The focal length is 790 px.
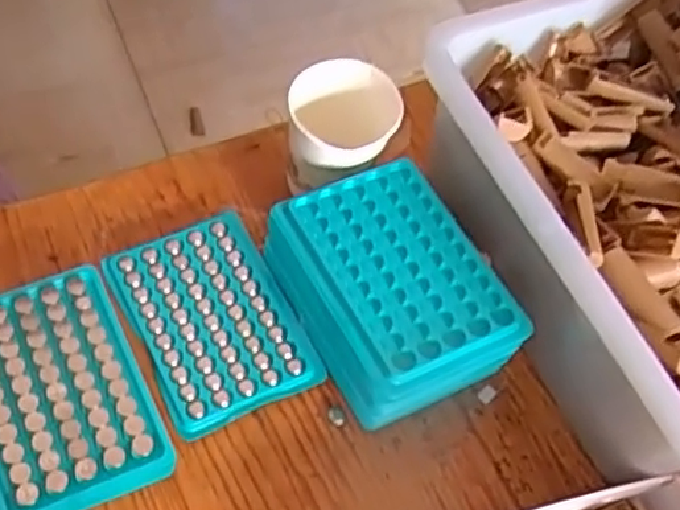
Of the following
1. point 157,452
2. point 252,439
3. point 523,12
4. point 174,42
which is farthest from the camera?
point 174,42

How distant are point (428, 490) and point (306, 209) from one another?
17.3 centimetres

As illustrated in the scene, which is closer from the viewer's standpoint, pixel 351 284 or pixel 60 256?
pixel 351 284

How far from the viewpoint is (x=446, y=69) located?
0.45 metres

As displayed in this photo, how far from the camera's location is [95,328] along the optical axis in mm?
441

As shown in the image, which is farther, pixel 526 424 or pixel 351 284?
pixel 526 424

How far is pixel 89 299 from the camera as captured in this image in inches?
17.64

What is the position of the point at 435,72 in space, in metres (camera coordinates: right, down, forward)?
(0.052, -0.102, 0.459)

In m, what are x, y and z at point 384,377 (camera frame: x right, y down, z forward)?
(0.022, 0.063, 0.414)

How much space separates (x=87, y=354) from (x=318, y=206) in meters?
0.16

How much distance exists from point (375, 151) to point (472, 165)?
0.06 meters

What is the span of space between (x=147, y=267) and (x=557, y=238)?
23.5cm

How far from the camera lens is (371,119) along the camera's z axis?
53.7 cm

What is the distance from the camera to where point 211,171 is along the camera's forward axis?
54.0cm

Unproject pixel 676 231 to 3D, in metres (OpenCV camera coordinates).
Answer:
(0.165, -0.011, 0.423)

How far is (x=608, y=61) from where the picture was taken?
21.09 inches

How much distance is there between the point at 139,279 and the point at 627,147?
0.30 metres

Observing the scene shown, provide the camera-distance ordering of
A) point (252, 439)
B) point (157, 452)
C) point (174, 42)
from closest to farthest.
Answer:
point (157, 452)
point (252, 439)
point (174, 42)

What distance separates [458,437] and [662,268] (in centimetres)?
14.2

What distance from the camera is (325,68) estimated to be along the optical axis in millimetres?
499

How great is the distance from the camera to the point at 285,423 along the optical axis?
455mm

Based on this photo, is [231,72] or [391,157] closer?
[391,157]

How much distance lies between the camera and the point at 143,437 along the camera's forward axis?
40.7 centimetres
